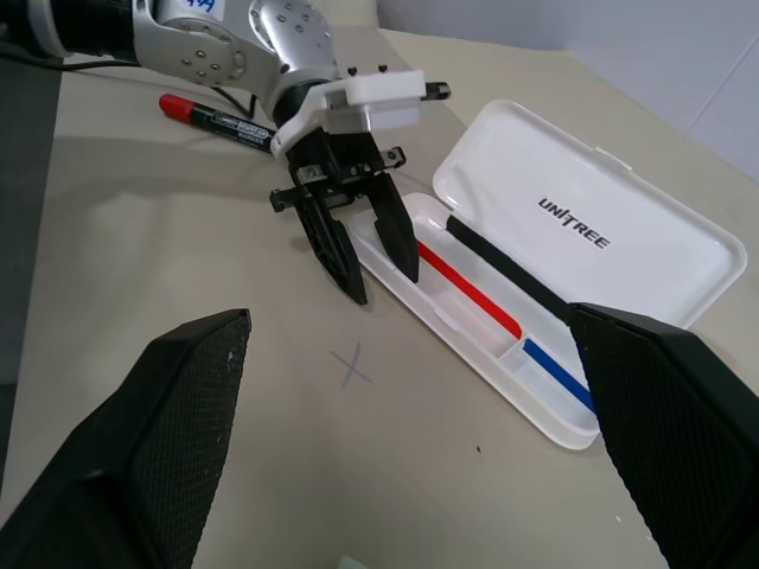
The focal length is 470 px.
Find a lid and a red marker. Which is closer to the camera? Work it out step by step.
Lid: pixel (565, 208), depth ≈ 29.9 cm
Red marker: pixel (180, 109), depth ≈ 37.1 cm
Compare the depths: 29.9 < 37.1
Closer: lid
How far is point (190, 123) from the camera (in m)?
0.379
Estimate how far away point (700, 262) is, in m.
0.262
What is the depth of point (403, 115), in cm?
24.4
